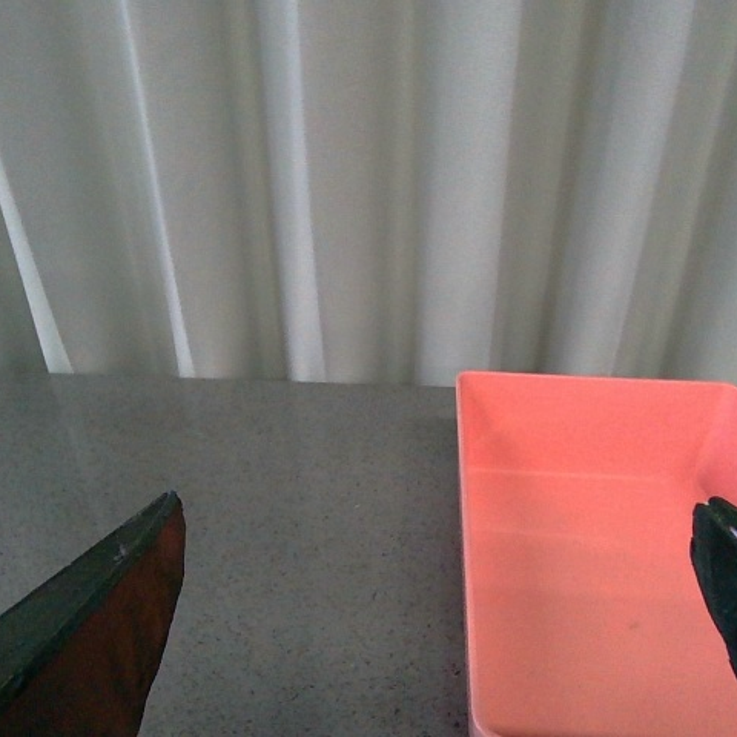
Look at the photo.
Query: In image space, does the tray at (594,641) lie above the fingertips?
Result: no
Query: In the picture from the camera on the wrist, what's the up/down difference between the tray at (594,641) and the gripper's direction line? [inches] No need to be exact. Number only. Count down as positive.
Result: 12
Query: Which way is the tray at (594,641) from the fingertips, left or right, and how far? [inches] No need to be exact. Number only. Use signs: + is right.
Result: 6
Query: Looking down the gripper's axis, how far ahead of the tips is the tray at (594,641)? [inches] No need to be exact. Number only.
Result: 8
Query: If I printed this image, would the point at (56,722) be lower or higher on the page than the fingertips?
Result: lower
